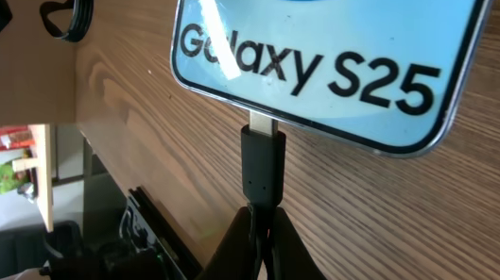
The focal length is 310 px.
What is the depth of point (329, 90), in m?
0.06
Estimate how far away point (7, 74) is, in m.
0.65
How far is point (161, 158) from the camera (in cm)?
44.3
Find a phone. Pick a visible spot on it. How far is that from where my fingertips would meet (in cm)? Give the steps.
Where the fingertips would meet: at (261, 222), depth ≈ 9.5 cm
Phone: at (329, 28), depth ≈ 6.3 cm
Ahead = object depth - fingertip depth = 6.3 - 9.5 = -3.2 cm
Right of the fingertips ≈ 1.4 cm
Down from the fingertips ≈ -5.2 cm
Distance = √(ahead² + right² + down²) = √((-3.2)² + 1.4² + (-5.2)²) = 6.3 cm
